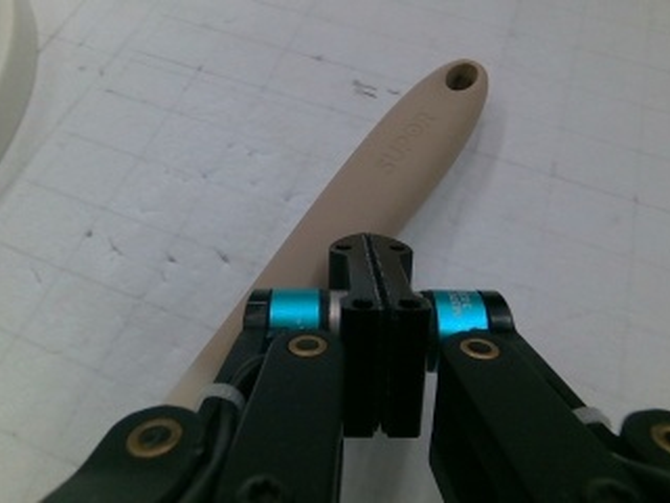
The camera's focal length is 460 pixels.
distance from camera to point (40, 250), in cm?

Roughly 12.1 cm from the viewpoint.

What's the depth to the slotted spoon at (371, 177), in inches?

I'd estimate 4.2 in.

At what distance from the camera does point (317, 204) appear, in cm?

10.8 cm.

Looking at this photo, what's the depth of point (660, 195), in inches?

Estimated at 5.4 in.

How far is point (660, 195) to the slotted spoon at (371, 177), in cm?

They're about 9.4 cm apart.

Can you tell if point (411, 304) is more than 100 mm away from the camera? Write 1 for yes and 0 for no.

0

